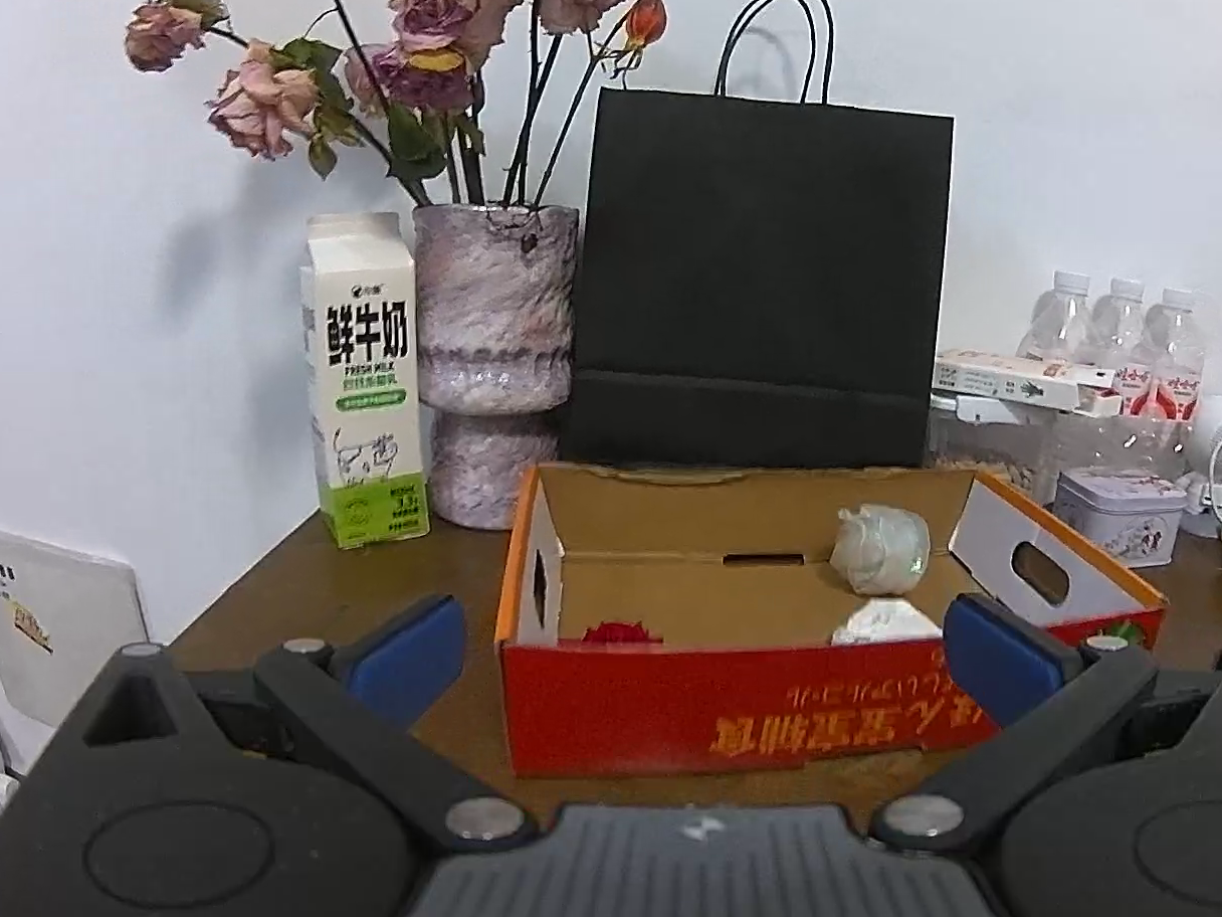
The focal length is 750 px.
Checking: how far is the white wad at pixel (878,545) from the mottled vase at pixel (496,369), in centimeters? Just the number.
28.6
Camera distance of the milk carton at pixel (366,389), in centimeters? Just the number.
48.3
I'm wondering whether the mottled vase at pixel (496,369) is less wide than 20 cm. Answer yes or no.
Yes.
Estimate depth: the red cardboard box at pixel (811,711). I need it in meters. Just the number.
0.305
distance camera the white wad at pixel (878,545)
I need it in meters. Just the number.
0.468
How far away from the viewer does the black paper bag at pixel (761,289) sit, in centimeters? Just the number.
51.8
